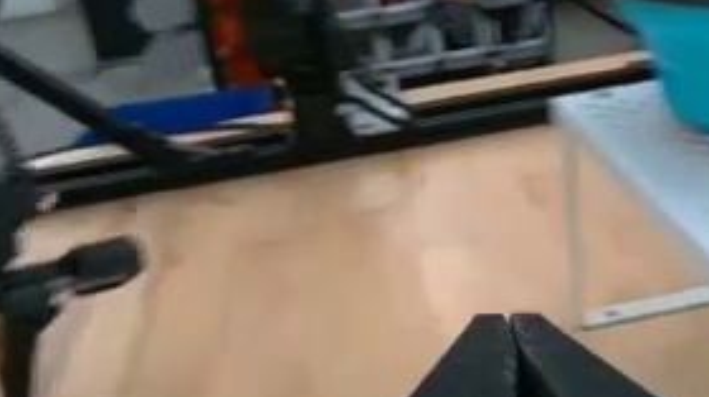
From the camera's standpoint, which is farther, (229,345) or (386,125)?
(386,125)

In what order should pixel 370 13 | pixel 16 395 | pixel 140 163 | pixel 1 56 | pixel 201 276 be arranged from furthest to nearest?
pixel 370 13
pixel 140 163
pixel 1 56
pixel 201 276
pixel 16 395

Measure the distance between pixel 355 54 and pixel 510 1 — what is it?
1.653 metres

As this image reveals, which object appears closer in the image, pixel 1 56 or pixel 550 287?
pixel 550 287

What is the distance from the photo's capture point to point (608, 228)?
57.0 centimetres

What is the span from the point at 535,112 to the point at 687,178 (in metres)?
0.474

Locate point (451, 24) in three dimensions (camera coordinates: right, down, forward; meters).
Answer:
(0.293, -0.515, 2.402)

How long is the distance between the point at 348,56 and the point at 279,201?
154 mm

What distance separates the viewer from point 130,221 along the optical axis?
2.399 ft

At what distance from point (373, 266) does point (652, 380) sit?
0.734 ft

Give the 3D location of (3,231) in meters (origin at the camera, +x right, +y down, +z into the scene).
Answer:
(-0.151, 0.014, 0.366)

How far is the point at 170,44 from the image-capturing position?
2899 millimetres

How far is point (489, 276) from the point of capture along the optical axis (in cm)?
53.8

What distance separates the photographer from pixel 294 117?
2.563 ft

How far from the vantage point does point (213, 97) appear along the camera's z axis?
267.7 cm

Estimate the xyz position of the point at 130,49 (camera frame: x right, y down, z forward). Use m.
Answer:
(-1.106, -0.746, 4.192)

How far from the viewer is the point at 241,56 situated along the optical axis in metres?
2.737

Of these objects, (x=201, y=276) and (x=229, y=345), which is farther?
(x=201, y=276)

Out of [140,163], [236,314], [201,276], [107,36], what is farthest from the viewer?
[107,36]

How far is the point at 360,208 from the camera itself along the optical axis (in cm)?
67.6

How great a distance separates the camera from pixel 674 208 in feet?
0.964

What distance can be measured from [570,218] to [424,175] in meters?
0.285

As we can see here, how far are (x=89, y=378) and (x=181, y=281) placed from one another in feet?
0.369
